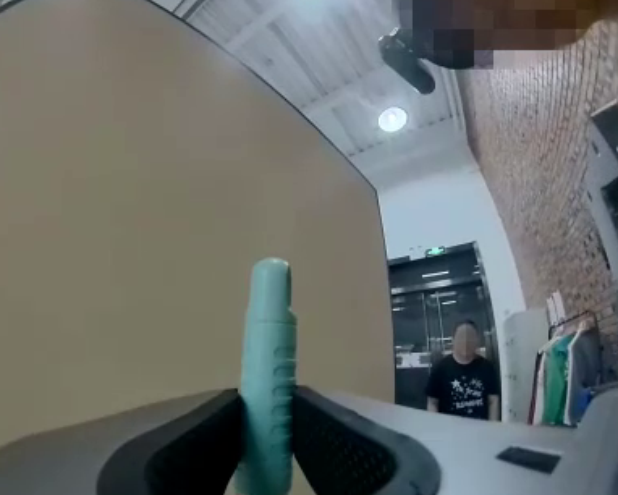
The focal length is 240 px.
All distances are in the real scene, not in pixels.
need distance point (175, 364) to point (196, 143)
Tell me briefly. Somewhere around 26.0 centimetres.
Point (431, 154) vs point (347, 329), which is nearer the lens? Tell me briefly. Point (347, 329), by the look of it.
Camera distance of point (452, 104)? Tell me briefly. Roughly 427.4 centimetres.
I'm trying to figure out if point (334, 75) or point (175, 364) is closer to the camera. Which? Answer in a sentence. I'd say point (175, 364).
